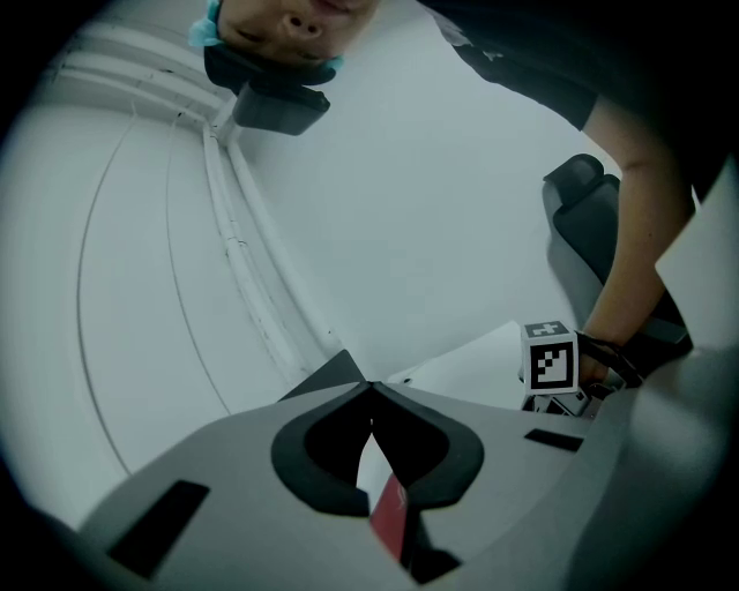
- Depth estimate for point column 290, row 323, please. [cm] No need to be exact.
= 66
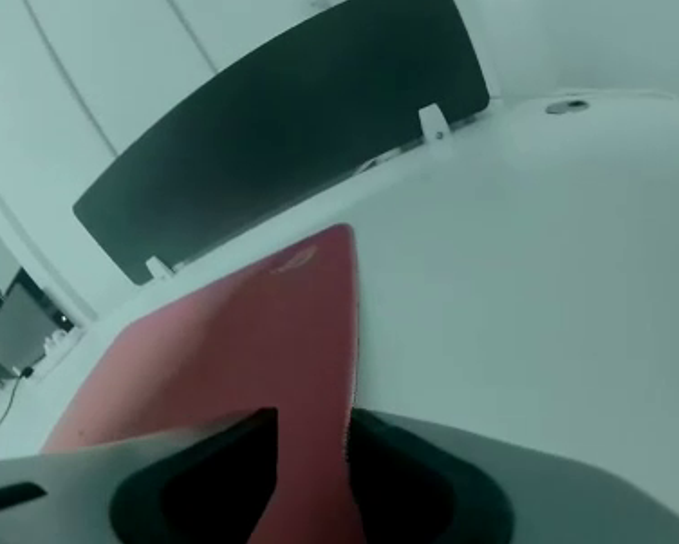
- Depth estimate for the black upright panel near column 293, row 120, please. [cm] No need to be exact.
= 38
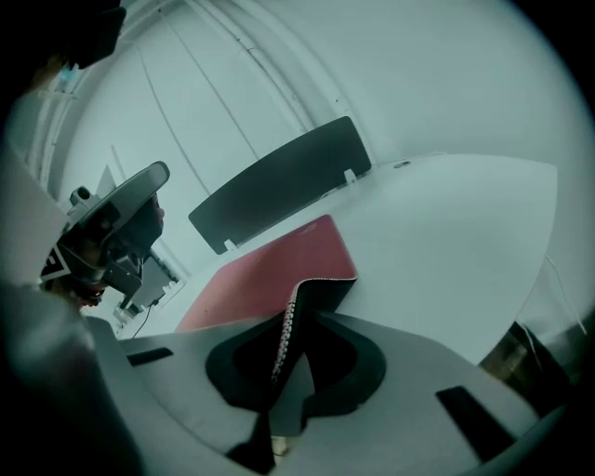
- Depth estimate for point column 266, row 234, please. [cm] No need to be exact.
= 53
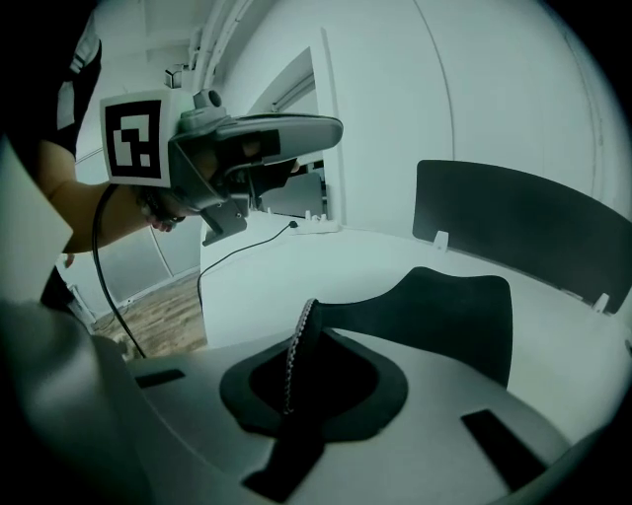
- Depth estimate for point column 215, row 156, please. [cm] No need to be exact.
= 10
